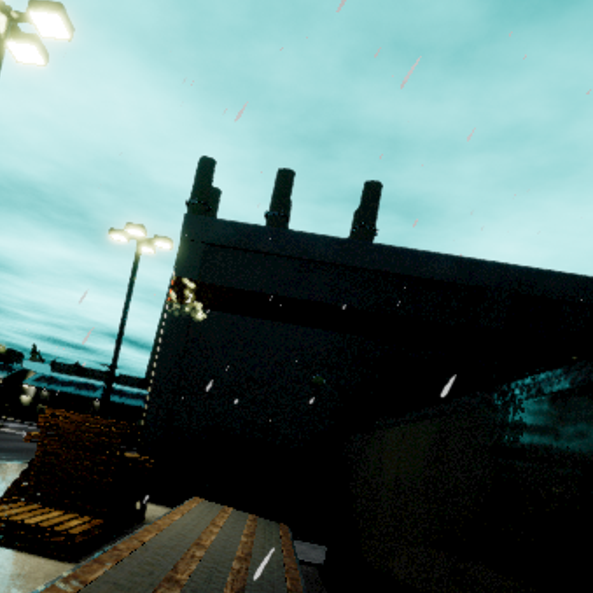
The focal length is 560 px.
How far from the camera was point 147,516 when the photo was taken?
15.8m

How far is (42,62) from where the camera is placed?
1205cm

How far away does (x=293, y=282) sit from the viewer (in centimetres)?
2152

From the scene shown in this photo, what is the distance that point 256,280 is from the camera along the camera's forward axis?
21461 millimetres

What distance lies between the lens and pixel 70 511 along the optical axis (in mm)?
11179

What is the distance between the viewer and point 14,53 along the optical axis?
11886mm

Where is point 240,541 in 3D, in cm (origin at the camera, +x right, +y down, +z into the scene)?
(-83, 360, 771)

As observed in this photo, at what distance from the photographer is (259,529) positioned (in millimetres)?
9625

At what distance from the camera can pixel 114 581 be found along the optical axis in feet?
13.6

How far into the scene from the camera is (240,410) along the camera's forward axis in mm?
20095

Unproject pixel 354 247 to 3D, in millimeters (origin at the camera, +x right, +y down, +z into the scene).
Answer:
(1912, -1606, 21709)

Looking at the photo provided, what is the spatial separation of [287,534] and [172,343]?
1171cm

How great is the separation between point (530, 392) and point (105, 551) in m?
4.07

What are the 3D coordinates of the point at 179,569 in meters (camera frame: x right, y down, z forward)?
(-1.17, 2.72, 5.10)

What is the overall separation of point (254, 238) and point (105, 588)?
59.8 feet
